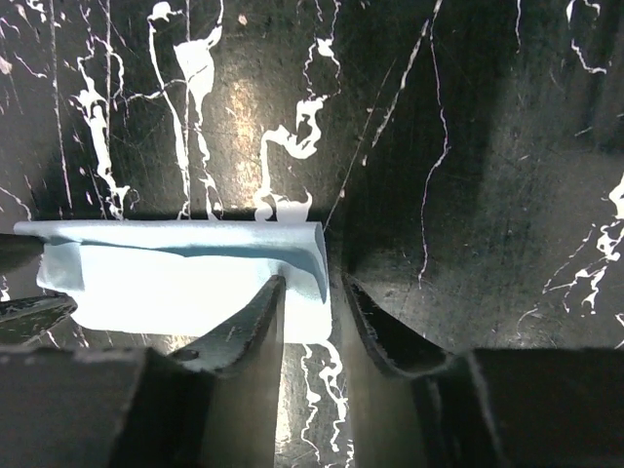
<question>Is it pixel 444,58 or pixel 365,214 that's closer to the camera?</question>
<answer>Pixel 444,58 is closer to the camera.</answer>
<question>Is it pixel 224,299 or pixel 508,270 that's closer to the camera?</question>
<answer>Pixel 508,270 is closer to the camera.</answer>
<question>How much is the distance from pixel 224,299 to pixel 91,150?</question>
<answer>Roughly 8.3 centimeters in a straight line.</answer>
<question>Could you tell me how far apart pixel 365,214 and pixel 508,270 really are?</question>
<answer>Somewhere around 5.8 centimeters.</answer>
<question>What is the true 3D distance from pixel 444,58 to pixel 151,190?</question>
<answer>My estimate is 12.0 centimeters.</answer>
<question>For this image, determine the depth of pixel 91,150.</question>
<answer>Estimated at 15.4 centimeters.</answer>
